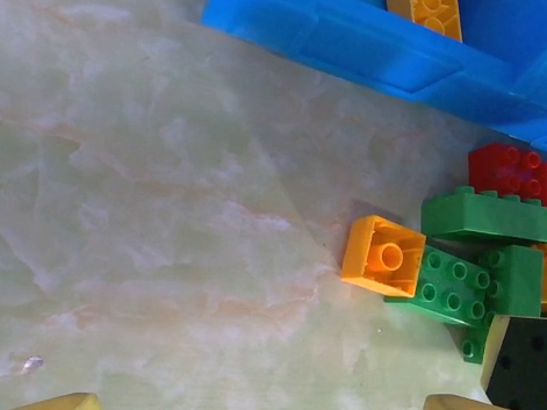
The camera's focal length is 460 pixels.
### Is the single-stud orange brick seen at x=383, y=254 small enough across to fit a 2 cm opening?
no

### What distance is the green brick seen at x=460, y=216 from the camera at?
22.7 cm

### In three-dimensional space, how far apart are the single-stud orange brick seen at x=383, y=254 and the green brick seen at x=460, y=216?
4.5 cm

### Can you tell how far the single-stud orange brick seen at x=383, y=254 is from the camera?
22.2 cm

